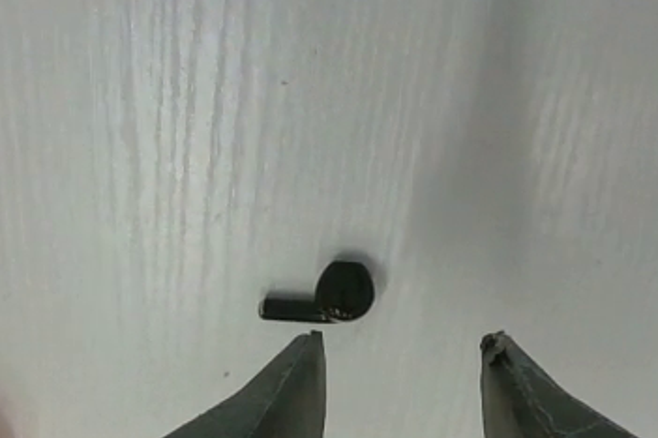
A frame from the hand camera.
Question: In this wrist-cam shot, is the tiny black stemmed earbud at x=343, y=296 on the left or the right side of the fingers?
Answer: Hmm, left.

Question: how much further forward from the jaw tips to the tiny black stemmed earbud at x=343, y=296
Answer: Around 0.04 metres to go.

